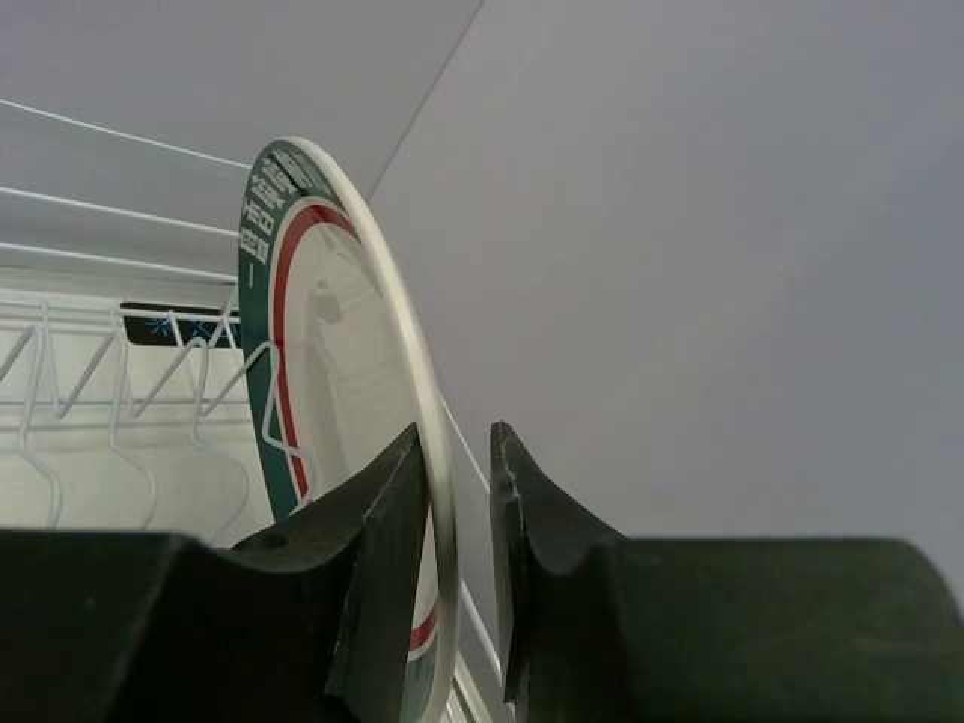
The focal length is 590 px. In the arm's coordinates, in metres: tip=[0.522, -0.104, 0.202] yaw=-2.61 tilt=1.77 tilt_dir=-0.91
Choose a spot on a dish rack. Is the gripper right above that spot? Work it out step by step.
Dish rack: pixel (128, 433)
Going straight down, the gripper lands at: (232, 704)
Error right in the image ≈ -0.093 m
Error up in the image ≈ 0.107 m
Image right, in the arm's axes = (cos(yaw), sin(yaw)) = (cos(-2.61), sin(-2.61)) = (-0.862, -0.507)
Image up, in the arm's axes = (-sin(yaw), cos(yaw)) = (0.507, -0.862)
Move = error right * image right + error up * image up = -0.093 * (-0.862, -0.507) + 0.107 * (0.507, -0.862) = (0.134, -0.045) m
Goal = tip + move = (0.522, -0.104) + (0.134, -0.045) = (0.656, -0.149) m
Distance to move = sqrt(0.134^2 + (-0.045)^2) = 0.141 m
Lined up (within 0.02 m)? 0.141 >= 0.02, so no
